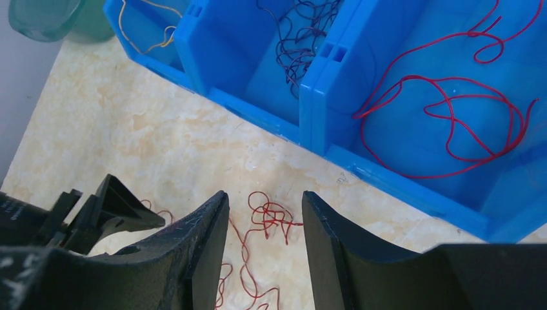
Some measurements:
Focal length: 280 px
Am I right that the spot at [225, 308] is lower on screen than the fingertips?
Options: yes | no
yes
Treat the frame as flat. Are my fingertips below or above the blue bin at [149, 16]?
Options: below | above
below
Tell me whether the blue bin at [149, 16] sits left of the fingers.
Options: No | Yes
Yes
